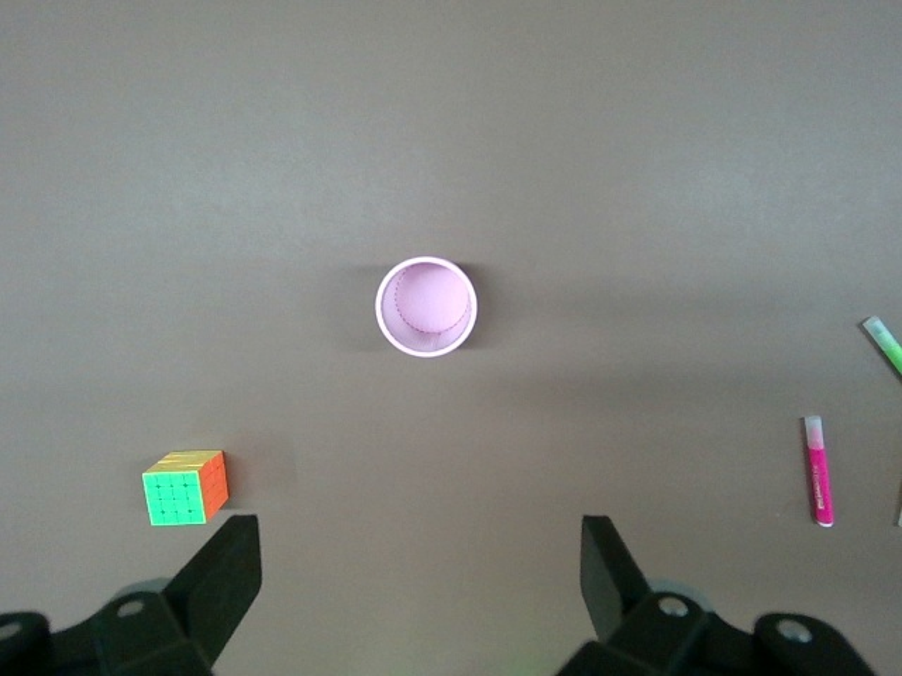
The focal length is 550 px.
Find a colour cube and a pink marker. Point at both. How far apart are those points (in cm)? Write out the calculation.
Colour cube: at (186, 489), depth ≈ 56.4 cm
Pink marker: at (822, 496), depth ≈ 61.2 cm
Gap across the image ≈ 69.4 cm
Depth gap = 61.2 - 56.4 = 4.8 cm
Total distance = √(gap across the image² + depth gap²) = √(69.4² + 4.8²) = 69.6 cm
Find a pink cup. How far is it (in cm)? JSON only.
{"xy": [427, 296], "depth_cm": 57.5}
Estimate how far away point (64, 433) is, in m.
0.616
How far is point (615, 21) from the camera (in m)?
0.530
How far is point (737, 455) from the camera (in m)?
0.613
